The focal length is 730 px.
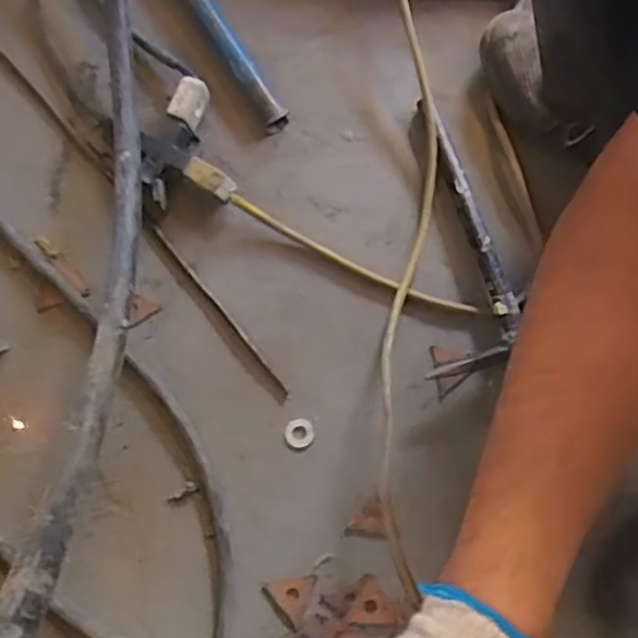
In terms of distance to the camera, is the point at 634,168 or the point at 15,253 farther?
the point at 15,253

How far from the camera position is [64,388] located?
2.000 ft

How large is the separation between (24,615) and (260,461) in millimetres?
303

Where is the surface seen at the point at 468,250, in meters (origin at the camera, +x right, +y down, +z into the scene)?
(0.127, -0.057, 0.613)

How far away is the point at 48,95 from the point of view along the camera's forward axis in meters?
0.687

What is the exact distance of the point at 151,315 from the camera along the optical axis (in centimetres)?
62.4

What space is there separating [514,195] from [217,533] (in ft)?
1.231

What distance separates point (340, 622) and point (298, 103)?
0.448 meters

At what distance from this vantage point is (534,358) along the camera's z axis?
307mm

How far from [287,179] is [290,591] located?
0.345 metres

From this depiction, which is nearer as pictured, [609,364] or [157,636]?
[609,364]

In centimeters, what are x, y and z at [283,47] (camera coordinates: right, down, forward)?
(-3.2, -25.2, 69.3)

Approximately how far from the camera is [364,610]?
1.835ft

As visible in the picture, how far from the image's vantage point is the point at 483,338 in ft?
2.000

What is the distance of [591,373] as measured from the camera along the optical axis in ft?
0.947

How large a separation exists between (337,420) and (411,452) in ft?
0.220

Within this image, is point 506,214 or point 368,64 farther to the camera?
point 368,64

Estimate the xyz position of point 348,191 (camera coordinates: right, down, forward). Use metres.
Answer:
(0.027, -0.111, 0.642)

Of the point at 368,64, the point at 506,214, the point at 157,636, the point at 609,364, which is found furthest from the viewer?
the point at 368,64

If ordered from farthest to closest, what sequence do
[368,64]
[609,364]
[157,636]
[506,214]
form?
[368,64] → [506,214] → [157,636] → [609,364]

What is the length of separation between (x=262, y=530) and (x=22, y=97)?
0.441m

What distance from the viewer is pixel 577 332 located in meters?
0.296

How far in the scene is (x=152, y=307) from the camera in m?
0.624
